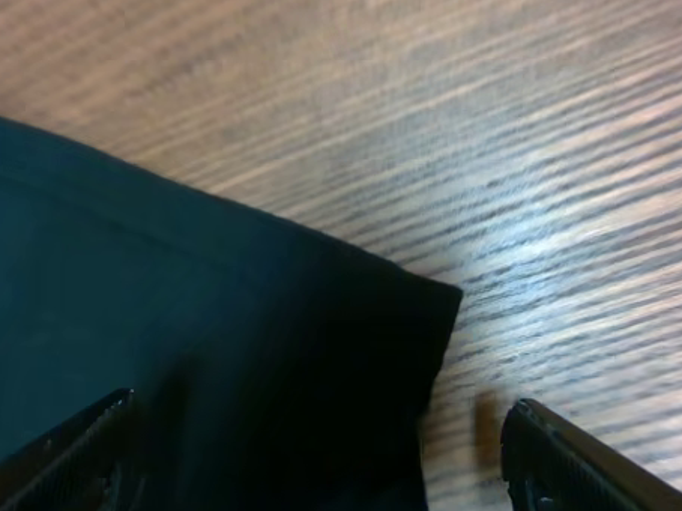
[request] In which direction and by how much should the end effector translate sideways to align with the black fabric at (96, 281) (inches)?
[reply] left by 2.5 in
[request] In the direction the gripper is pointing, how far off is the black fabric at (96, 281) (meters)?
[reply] around 0.046 m
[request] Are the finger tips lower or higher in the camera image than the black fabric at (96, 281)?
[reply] lower
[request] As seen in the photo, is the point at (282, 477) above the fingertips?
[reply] no
